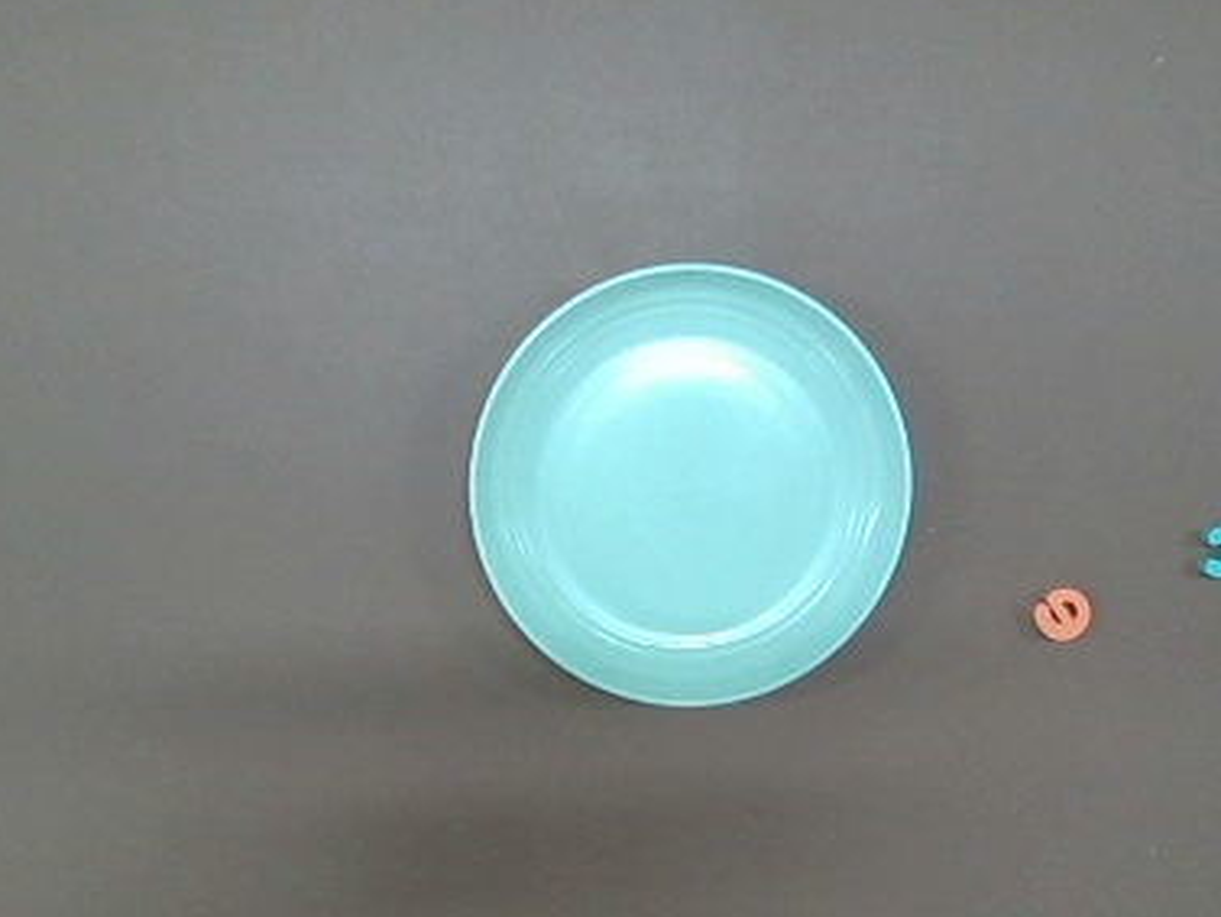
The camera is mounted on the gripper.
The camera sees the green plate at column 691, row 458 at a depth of 575 mm.
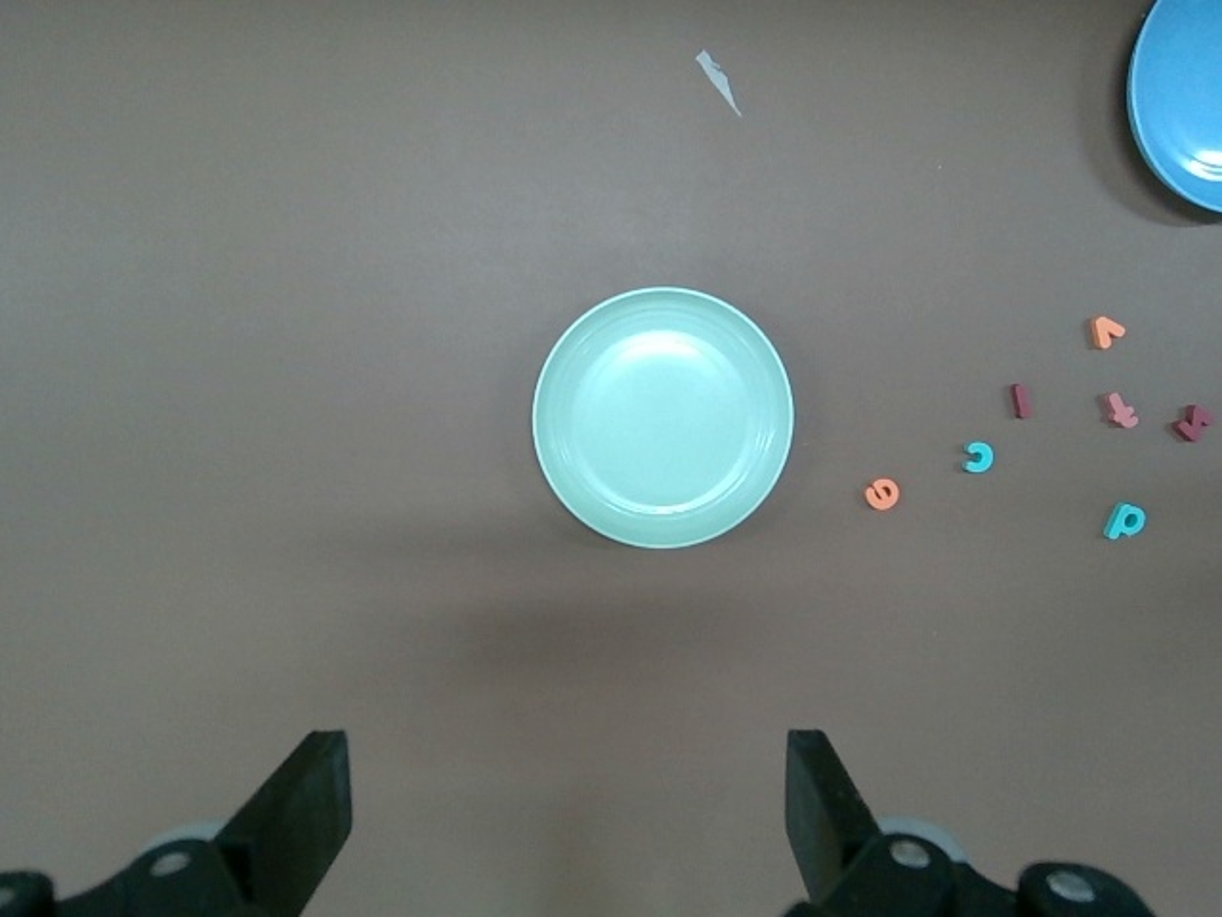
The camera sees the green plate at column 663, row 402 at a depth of 575 mm.
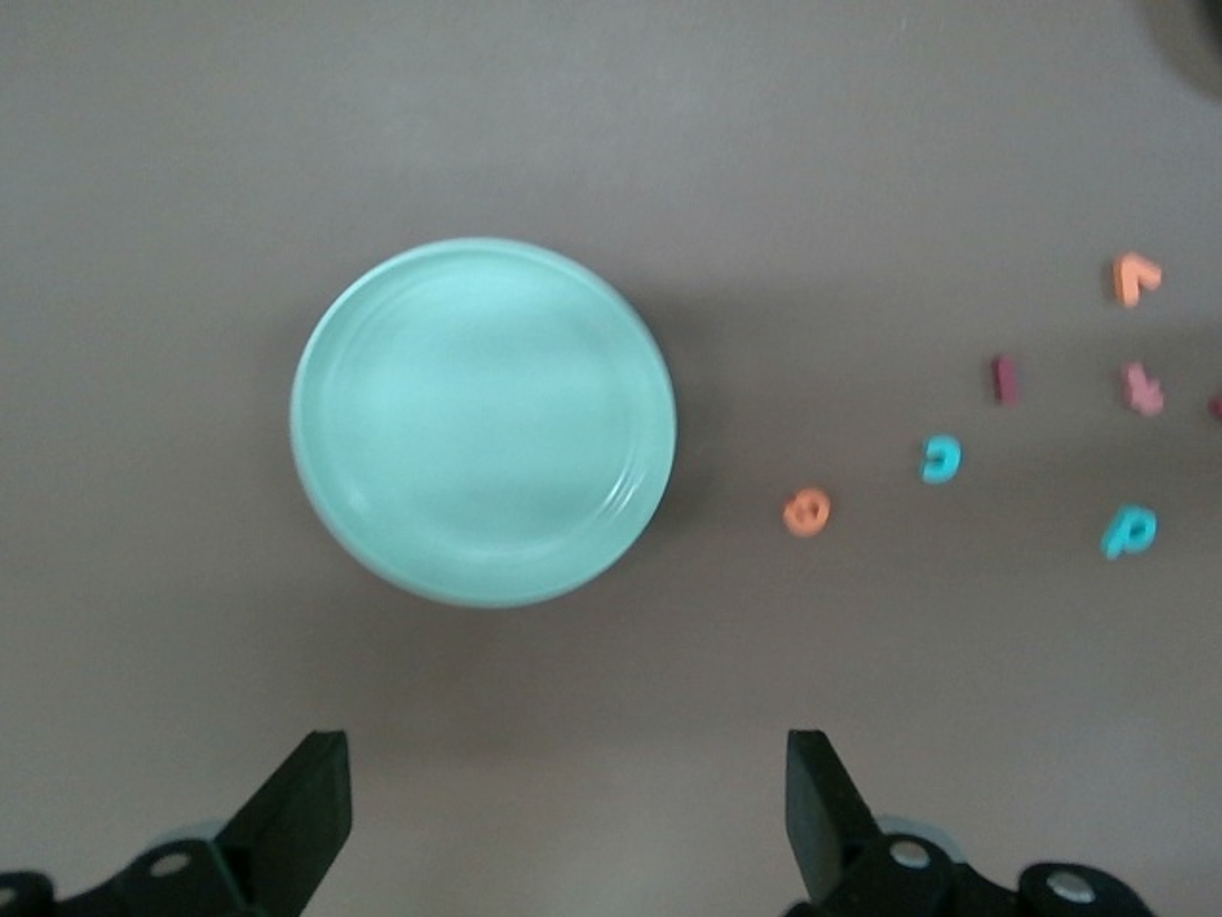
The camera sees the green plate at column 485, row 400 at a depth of 398 mm.
